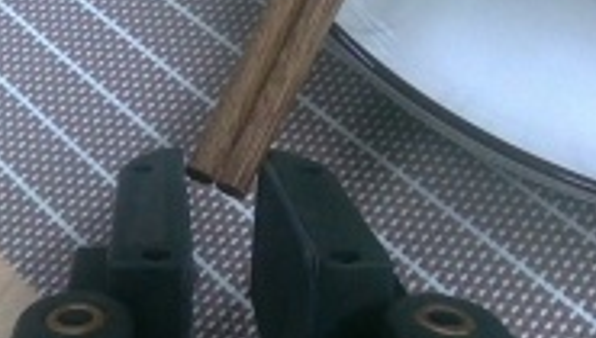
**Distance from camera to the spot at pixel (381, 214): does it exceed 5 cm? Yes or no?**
yes

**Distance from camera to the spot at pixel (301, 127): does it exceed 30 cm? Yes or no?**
no

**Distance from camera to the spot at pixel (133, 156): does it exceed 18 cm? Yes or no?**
no

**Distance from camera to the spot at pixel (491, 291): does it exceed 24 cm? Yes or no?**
no

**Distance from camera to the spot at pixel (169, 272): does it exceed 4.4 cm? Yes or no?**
yes

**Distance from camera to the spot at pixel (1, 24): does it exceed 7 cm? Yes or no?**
yes

